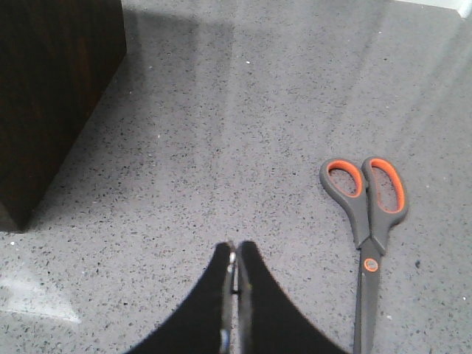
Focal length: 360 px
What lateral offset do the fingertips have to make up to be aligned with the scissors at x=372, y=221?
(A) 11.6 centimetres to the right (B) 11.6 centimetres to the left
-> A
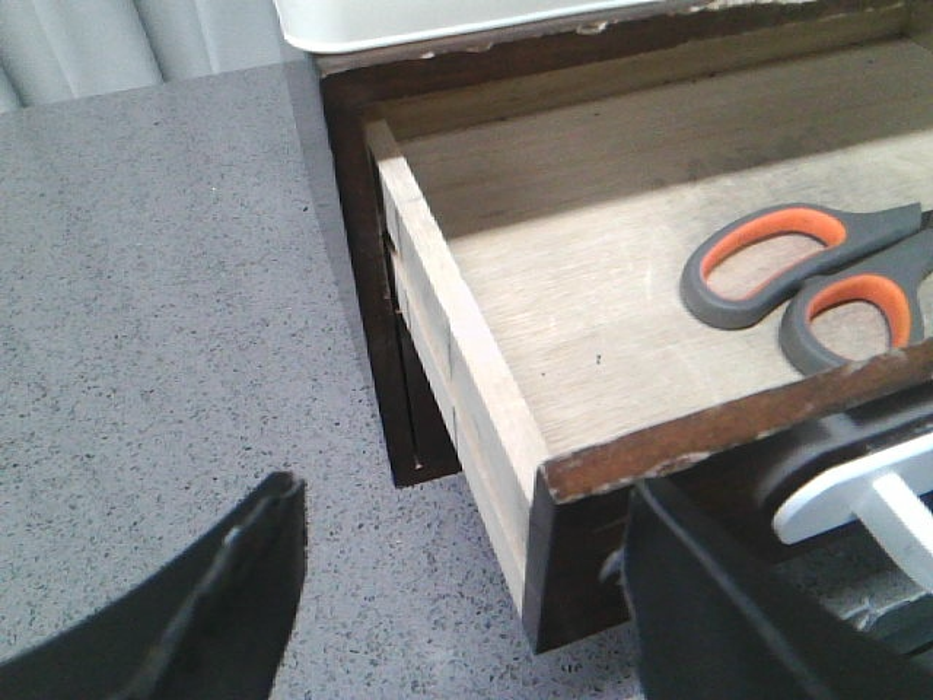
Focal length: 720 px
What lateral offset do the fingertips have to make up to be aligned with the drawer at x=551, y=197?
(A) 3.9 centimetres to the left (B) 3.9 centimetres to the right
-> B
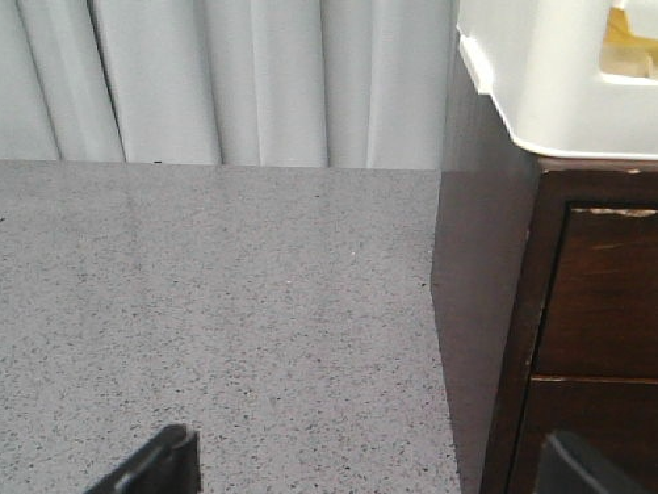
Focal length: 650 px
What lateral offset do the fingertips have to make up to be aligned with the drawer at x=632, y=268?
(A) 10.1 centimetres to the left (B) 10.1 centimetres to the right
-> B
